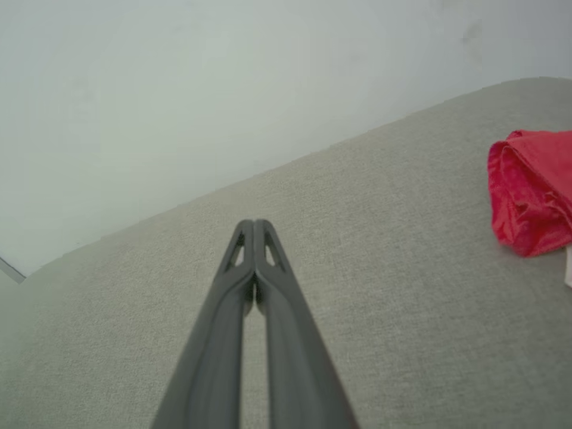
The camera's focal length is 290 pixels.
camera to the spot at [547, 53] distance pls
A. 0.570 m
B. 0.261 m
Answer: A.
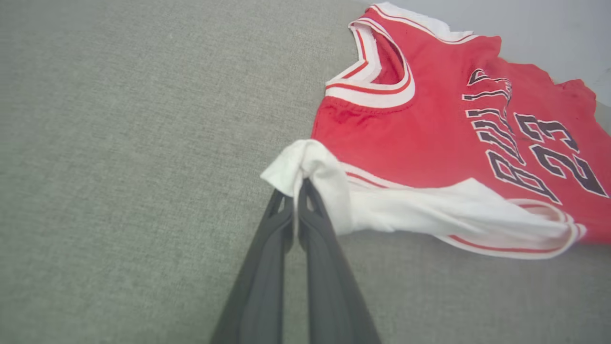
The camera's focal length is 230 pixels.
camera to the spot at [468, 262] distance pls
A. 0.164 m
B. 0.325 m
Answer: A.
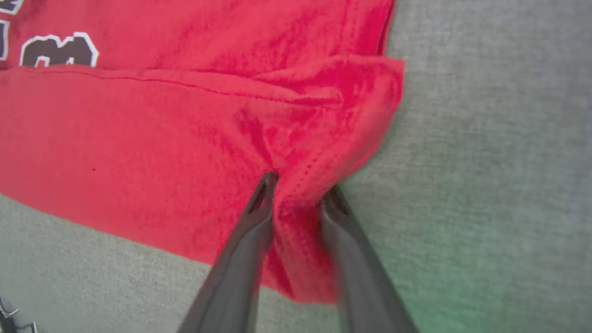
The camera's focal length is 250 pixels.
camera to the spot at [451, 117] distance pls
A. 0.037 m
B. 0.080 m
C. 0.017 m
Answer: B.
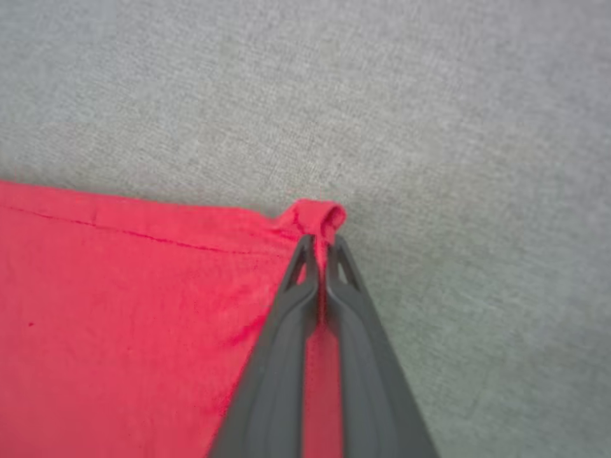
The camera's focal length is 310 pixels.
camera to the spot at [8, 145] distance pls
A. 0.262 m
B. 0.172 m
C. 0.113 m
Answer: B.
